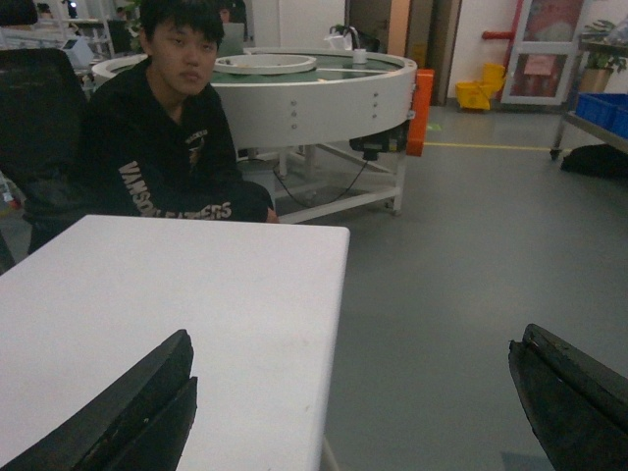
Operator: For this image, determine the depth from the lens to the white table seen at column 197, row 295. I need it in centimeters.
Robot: Roughly 52.4 cm from the viewpoint.
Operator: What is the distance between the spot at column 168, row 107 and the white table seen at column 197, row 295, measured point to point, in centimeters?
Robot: Approximately 76.7 cm.
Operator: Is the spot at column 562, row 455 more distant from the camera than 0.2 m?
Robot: No
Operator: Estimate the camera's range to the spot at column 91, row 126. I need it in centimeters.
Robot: It's roughly 99.3 cm from the lens.
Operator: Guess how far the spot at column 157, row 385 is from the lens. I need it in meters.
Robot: I'd say 0.081 m.
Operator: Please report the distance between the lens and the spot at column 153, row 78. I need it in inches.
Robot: It's 40.2 in away.
